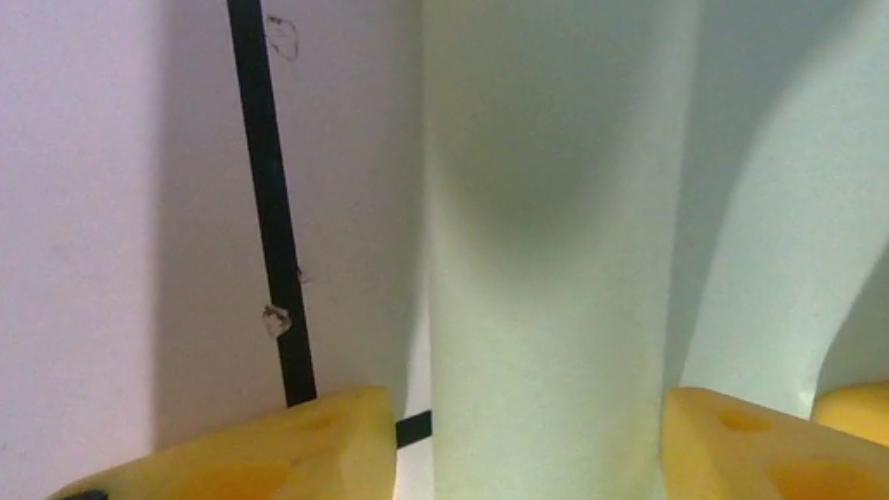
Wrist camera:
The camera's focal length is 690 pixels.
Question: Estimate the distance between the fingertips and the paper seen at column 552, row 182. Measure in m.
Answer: 0.033

